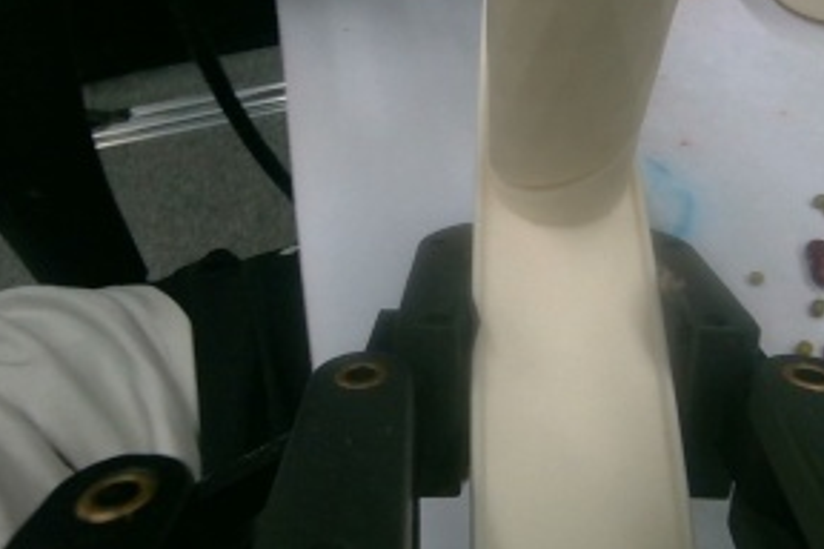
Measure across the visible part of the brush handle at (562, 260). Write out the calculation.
Real size ≈ 2.7 cm
Edge pixels: (473, 260), (653, 260)
Apparent size = 653 − 473 = 180 px
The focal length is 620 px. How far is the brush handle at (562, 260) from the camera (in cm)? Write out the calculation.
Depth = focal length × real size / apparent size = 620 × 2.7 / 180 = 9.3 cm
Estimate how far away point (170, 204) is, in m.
1.08
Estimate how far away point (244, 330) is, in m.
0.25
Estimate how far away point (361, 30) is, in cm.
26.8
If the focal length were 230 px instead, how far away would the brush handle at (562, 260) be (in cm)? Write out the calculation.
Depth = focal length × real size / apparent size = 230 × 2.7 / 180 = 3.5 cm
